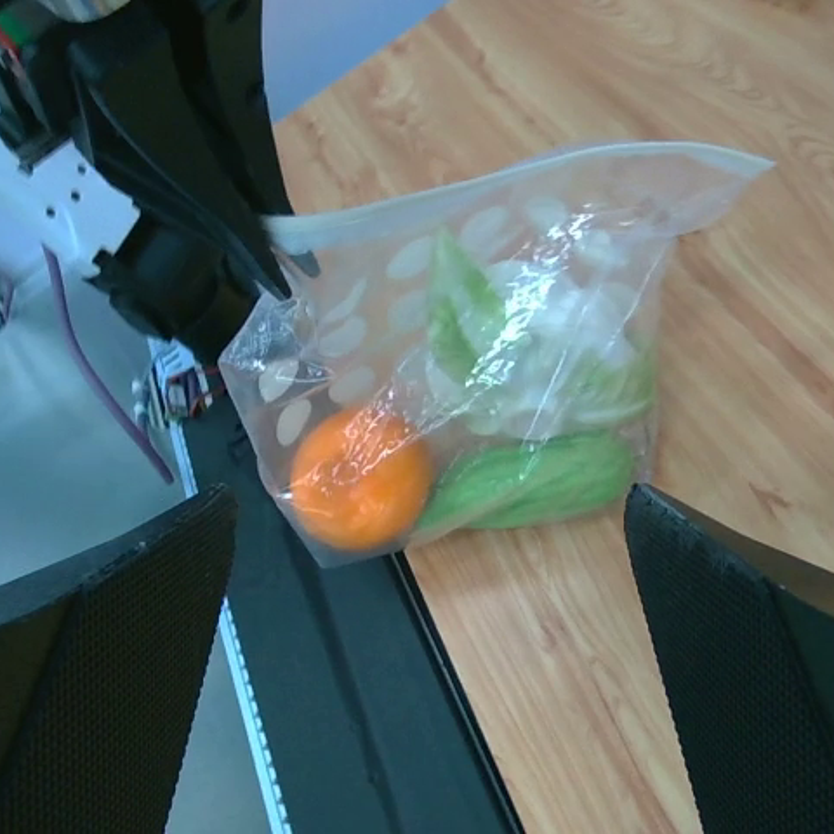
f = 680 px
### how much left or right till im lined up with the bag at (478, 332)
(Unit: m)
Just about 0.020m to the right.

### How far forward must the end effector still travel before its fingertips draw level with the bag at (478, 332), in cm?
Roughly 14.6cm ahead of the tips.

